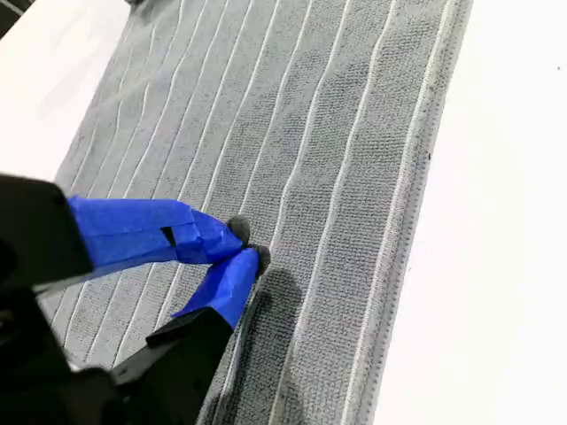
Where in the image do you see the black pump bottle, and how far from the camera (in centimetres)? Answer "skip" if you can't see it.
skip
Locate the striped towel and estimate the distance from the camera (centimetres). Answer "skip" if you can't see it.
<337, 133>, 16.4 cm
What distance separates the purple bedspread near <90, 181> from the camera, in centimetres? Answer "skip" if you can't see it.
skip
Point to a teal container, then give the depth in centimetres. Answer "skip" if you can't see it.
skip
